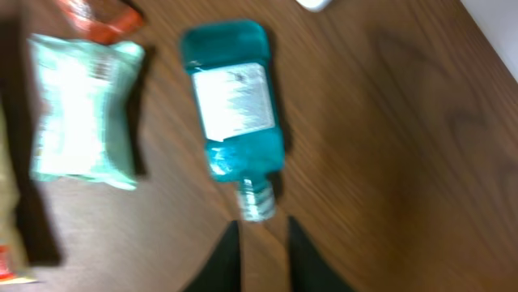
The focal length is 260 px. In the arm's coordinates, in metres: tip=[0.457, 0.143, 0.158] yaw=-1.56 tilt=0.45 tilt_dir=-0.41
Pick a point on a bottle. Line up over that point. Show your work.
Bottle: at (232, 113)
Where the gripper would land: (227, 181)
Error right in the image ≈ 0.004 m
Error up in the image ≈ 0.058 m
Image right, in the arm's axes = (cos(yaw), sin(yaw)) = (cos(-1.56), sin(-1.56)) = (0.011, -1.000)
Image up, in the arm's axes = (-sin(yaw), cos(yaw)) = (1.000, 0.011)
Move = error right × image right + error up × image up = 0.004 × (0.011, -1.000) + 0.058 × (1.000, 0.011) = (0.058, -0.003) m
Target = tip + move = (0.457, 0.143) + (0.058, -0.003) = (0.515, 0.140) m
Length of the move = √(0.058² + (-0.003)²) = 0.058 m
Lined up already (within 0.02 m)? 0.058 ≥ 0.02, so no
